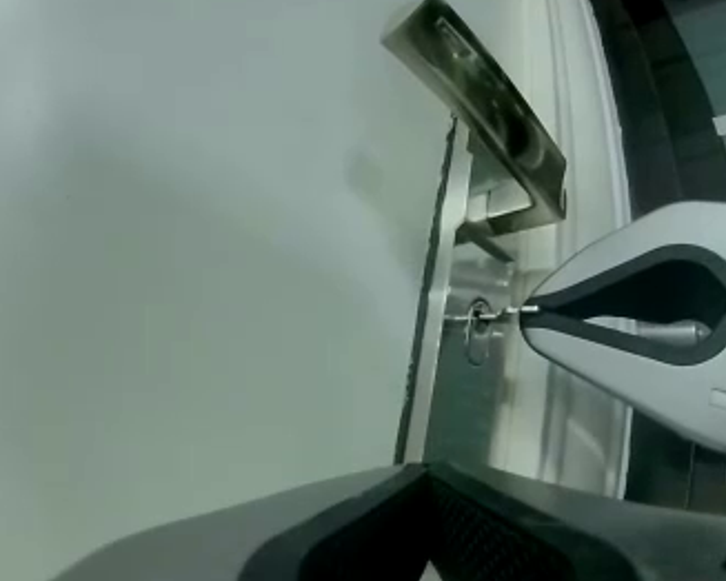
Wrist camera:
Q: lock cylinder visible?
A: yes
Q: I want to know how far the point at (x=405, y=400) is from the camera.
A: 6.3 in
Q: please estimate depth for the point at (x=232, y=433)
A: 4.4 in
